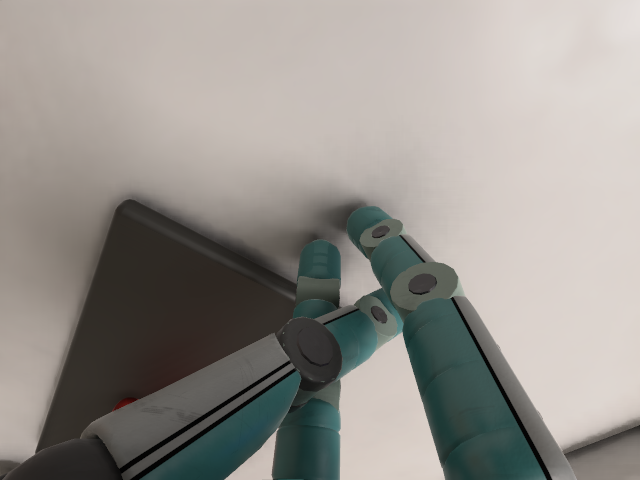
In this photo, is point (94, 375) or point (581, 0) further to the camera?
point (94, 375)

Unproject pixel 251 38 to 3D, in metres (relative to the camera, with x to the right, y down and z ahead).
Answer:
(-0.023, -0.068, 0.111)

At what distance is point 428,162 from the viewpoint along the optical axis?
5.17 inches

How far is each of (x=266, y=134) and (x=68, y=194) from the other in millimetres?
97

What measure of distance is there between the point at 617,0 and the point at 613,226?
0.088 m

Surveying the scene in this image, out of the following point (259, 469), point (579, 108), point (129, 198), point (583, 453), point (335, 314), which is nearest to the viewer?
point (335, 314)

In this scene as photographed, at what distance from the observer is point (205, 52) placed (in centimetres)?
11.4

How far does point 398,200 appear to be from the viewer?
0.141 meters

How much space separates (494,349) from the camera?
0.207 feet

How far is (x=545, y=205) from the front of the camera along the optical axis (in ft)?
0.457

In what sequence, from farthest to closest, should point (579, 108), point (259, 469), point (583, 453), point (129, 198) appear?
point (259, 469) → point (583, 453) → point (129, 198) → point (579, 108)

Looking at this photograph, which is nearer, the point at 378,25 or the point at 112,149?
the point at 378,25

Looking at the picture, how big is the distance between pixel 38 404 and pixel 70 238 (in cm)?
18.8

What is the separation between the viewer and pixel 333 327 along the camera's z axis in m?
0.091

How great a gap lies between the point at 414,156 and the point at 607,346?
0.166m

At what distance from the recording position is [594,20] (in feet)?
0.337

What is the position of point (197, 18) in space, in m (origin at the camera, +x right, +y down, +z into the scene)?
(-0.040, -0.073, 0.108)

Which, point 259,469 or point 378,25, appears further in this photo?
point 259,469

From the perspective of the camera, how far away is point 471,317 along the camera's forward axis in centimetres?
7.1

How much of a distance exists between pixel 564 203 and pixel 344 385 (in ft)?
0.542

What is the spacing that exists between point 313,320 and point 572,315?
0.533ft

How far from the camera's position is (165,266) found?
6.06 inches

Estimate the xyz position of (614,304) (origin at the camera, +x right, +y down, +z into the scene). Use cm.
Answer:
(15.1, 3.3, 16.8)
